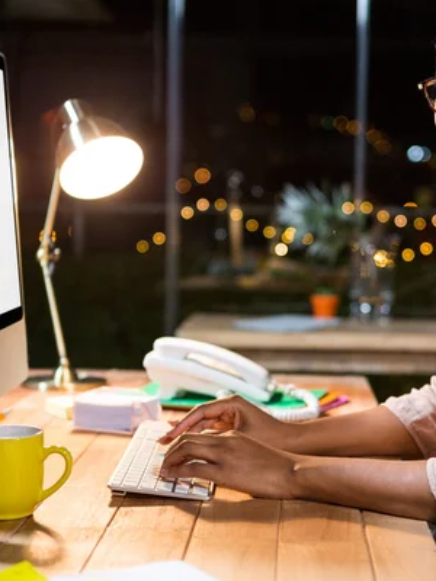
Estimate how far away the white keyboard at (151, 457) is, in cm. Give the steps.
Opposite edges: (107, 486), (214, 486)
Actual size across the line of sight ≈ 13.3 cm
Apparent size = 214 − 107 = 107 px
Focal length ≈ 1020 px
Distance from the camera = focal length × actual size / apparent size = 1020 × 13.3 / 107 = 126.8 cm
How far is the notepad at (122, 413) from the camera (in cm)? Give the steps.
Opposite edges: (72, 407), (161, 413)
Actual size across the line of sight ≈ 14.3 cm
Apparent size = √((161 − 72)² + (413 − 407)²) = 89 px
Distance from the camera = focal length × actual size / apparent size = 1020 × 14.3 / 89 = 163.9 cm
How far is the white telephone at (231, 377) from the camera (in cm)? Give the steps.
Opposite edges: (146, 374), (318, 398)
Actual size across the line of sight ≈ 32.2 cm
Apparent size = √((318 − 146)² + (398 − 374)²) = 174 px
Distance from the camera = focal length × actual size / apparent size = 1020 × 32.2 / 174 = 188.8 cm
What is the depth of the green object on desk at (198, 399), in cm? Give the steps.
Opposite edges: (142, 389), (325, 396)
Actual size across the line of sight ≈ 34.1 cm
Apparent size = √((325 − 142)² + (396 − 389)²) = 183 px
Distance from the camera = focal length × actual size / apparent size = 1020 × 34.1 / 183 = 190.1 cm
